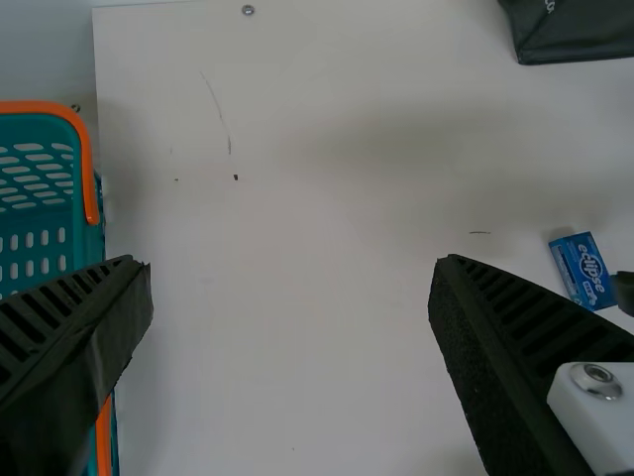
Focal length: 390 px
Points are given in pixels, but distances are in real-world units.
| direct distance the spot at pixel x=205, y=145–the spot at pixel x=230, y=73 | 9.1 centimetres |
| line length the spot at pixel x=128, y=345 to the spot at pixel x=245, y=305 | 26.4 centimetres |
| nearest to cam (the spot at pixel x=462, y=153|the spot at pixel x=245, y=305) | the spot at pixel x=245, y=305 |
